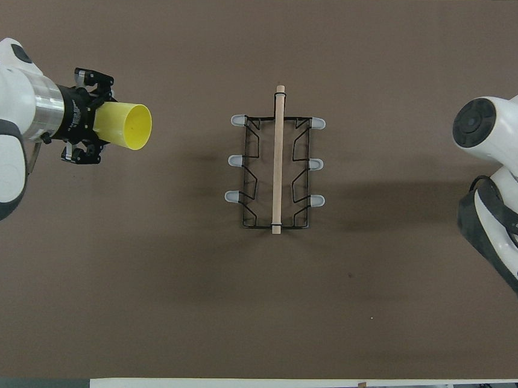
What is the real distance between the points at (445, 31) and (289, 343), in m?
0.730
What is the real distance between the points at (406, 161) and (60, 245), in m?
0.729
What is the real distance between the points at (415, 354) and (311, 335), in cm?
20.7
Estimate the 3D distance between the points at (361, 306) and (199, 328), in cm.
32.4
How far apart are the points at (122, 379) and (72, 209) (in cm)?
35.1
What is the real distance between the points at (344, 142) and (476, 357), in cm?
49.9
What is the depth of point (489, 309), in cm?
81.9
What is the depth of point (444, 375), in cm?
81.2
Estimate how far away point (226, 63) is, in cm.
88.5
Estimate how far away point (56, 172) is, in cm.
85.0
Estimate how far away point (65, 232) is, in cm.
84.0
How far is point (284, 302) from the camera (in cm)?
82.4
